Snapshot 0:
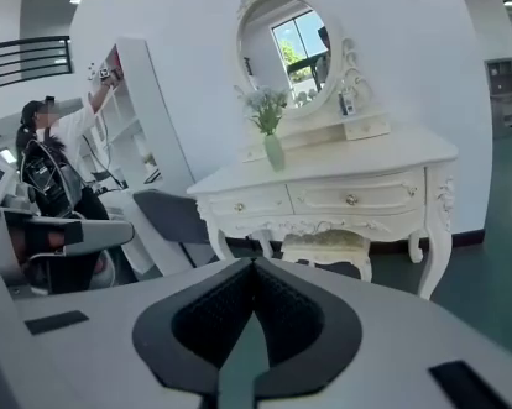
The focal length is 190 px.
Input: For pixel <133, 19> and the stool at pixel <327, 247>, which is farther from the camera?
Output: pixel <133, 19>
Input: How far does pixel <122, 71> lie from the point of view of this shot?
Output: 954 mm
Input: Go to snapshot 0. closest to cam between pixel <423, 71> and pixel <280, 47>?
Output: pixel <423, 71>
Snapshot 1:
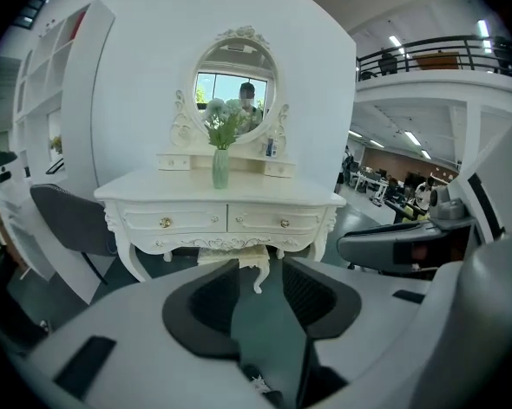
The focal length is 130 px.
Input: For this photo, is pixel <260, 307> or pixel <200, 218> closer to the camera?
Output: pixel <200, 218>
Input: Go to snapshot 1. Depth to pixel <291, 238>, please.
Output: 519 mm
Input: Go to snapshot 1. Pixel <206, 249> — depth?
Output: 611 mm
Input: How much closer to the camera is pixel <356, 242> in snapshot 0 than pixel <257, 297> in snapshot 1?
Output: 152 mm
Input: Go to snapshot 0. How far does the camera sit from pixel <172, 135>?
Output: 1287 mm
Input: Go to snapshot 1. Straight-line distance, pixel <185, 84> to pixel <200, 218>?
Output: 677 mm
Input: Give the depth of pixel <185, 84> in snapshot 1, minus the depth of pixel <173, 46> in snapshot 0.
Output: -427 mm
